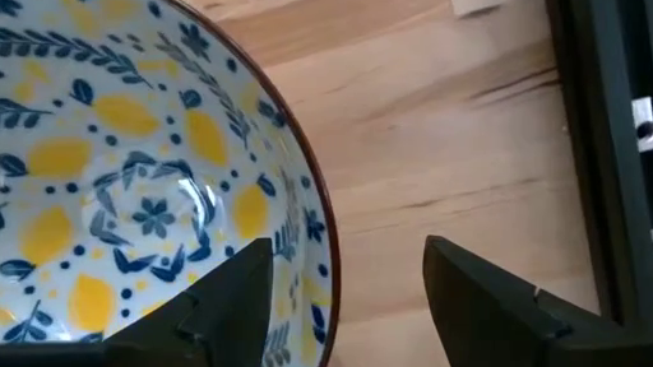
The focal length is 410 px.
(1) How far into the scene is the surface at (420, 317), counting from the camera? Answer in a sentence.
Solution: The surface at (420, 317) sits 13.8 cm from the camera.
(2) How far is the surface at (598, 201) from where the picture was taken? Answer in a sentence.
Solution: Looking through the camera, the surface at (598, 201) is about 12.7 cm away.
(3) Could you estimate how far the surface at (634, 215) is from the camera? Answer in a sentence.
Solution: Along the camera's viewing axis, the surface at (634, 215) is 11.8 cm out.
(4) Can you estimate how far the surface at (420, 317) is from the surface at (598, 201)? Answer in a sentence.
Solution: As the crow flies, the surface at (598, 201) to the surface at (420, 317) is 6.5 cm.
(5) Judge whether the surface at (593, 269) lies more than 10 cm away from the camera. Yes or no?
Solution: Yes.
